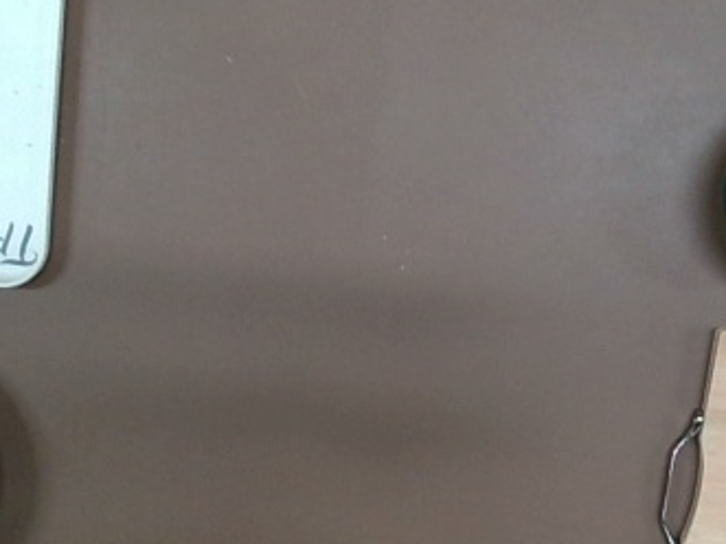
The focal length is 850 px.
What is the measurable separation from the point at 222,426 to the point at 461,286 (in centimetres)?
20.8

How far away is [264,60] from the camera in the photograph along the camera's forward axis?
2.027 feet

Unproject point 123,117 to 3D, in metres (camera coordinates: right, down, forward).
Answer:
(-0.167, -0.109, 0.642)

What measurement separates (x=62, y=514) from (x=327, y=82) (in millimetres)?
386

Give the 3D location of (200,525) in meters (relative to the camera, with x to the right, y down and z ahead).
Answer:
(-0.122, 0.193, 0.656)

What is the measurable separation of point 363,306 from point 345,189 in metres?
0.083

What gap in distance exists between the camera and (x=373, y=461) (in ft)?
2.047

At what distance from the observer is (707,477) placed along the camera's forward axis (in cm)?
56.5

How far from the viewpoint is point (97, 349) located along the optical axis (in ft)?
2.171

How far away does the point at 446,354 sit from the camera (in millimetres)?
607

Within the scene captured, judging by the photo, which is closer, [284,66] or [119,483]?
[284,66]

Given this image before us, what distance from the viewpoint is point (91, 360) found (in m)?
0.663

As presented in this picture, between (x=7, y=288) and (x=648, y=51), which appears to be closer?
(x=648, y=51)

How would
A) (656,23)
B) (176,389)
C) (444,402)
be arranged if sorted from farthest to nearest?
(176,389)
(444,402)
(656,23)

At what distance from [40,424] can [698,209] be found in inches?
20.14

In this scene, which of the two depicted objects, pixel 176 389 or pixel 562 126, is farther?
pixel 176 389

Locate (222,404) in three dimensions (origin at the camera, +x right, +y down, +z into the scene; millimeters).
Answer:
(-102, 99, 645)

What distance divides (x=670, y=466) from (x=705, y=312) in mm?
113

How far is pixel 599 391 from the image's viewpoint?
58.6 centimetres

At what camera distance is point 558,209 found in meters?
0.583

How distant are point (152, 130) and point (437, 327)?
24.6cm

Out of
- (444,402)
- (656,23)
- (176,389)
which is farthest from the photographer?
(176,389)

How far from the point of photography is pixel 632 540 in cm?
58.8
